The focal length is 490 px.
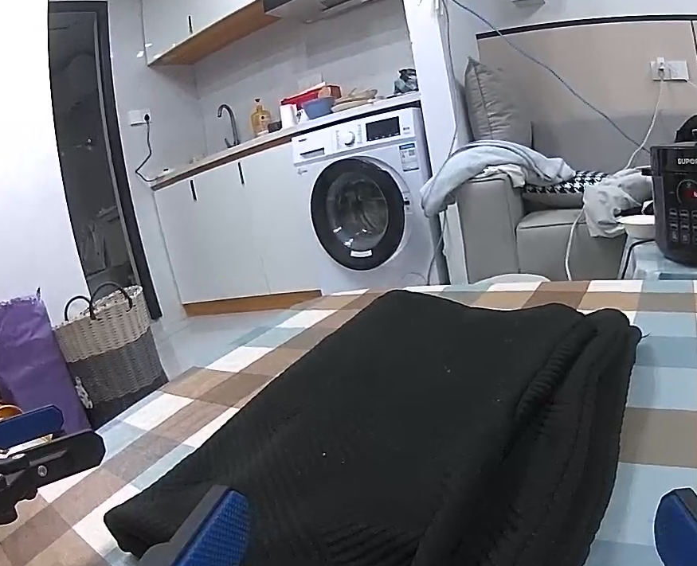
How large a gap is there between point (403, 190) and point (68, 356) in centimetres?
150.9

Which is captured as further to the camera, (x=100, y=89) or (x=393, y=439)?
(x=100, y=89)

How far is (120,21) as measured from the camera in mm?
3046

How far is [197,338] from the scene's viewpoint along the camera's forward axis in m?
2.893

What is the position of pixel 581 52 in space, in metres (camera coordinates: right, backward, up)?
(1.196, -2.270, 1.340)

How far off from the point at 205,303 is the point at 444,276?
1841mm

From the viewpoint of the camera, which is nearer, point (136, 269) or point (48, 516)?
point (48, 516)

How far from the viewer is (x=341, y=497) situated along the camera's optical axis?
0.237m

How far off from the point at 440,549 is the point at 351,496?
2.76 inches

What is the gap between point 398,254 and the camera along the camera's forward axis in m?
2.265

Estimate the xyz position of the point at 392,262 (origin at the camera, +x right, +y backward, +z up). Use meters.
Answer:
(0.207, -2.318, 0.099)

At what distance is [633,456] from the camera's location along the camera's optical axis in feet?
0.788

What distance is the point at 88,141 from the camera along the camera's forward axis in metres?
3.080

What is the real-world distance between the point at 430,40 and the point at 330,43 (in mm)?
1227

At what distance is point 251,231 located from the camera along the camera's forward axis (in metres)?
2.911

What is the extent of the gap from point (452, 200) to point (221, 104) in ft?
7.987

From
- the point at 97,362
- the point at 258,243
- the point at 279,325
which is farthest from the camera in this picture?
the point at 258,243

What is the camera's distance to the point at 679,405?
27.2cm

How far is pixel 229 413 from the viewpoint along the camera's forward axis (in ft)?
1.419

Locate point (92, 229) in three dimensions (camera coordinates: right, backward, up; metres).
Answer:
(-1.899, -3.237, 0.448)

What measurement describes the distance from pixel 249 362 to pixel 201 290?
115.12 inches

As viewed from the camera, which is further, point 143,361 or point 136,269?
point 136,269

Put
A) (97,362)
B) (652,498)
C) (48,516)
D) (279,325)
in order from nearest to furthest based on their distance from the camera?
(652,498)
(48,516)
(279,325)
(97,362)
